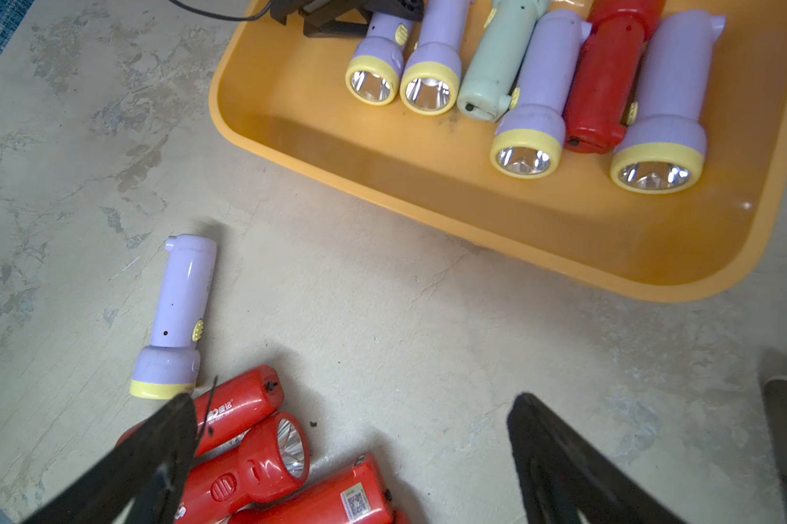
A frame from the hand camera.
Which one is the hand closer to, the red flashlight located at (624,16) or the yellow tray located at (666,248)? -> yellow tray
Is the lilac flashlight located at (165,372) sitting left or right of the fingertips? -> left
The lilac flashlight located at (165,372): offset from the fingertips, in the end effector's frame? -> left by 0.144 m, then down by 0.110 m, then forward by 0.112 m
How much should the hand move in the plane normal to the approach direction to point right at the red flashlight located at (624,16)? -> right by 0.195 m, then up by 0.115 m
